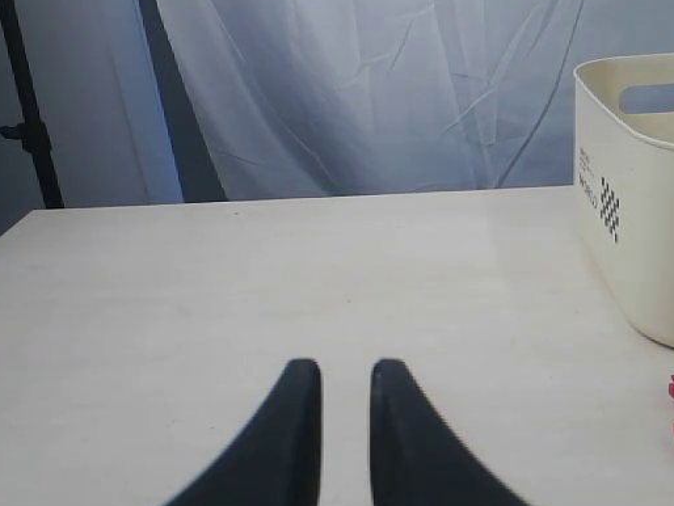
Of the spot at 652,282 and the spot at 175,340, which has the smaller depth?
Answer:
the spot at 652,282
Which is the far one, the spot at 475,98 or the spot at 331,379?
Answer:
the spot at 475,98
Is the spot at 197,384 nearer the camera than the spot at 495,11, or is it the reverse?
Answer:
the spot at 197,384
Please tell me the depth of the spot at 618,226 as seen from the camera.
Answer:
43.2 cm
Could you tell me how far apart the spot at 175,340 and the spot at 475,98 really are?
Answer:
48.5 cm
